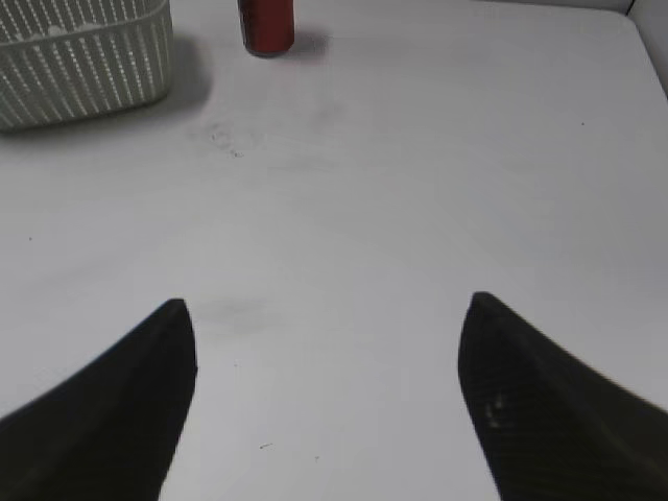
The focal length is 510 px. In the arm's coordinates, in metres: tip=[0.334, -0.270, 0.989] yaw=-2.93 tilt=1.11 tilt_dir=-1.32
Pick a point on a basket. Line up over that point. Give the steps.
Basket: pixel (77, 57)
Spot straight below the gripper: below the picture
Offset right in the picture ≈ -0.208 m
Offset up in the picture ≈ 0.318 m
Picture right, in the arm's axes = (cos(yaw), sin(yaw)) = (cos(-2.93), sin(-2.93)) = (-0.978, -0.210)
Picture up, in the arm's axes = (-sin(yaw), cos(yaw)) = (0.210, -0.978)
Move = offset right * picture right + offset up * picture up = -0.208 * (-0.978, -0.210) + 0.318 * (0.210, -0.978) = (0.270, -0.267) m
Goal = tip + move = (0.334, -0.270) + (0.270, -0.267) = (0.604, -0.537) m
Distance to move = sqrt(0.270^2 + (-0.267)^2) = 0.380 m
Already lined up (within 0.02 m)? 0.380 >= 0.02, so no
